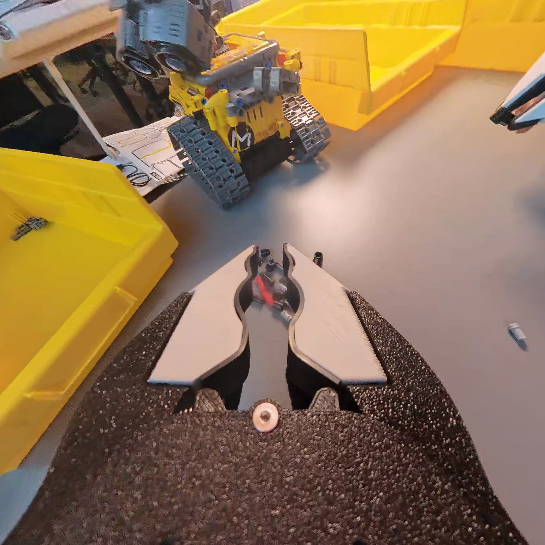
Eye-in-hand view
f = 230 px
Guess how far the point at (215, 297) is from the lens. 9.3 cm
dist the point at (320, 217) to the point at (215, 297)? 17.9 cm
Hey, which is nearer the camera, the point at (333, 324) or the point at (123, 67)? the point at (333, 324)
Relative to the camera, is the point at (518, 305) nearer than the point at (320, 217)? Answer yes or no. yes
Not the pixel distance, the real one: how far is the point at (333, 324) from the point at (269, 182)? 24.5 cm
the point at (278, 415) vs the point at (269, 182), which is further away the point at (269, 182)
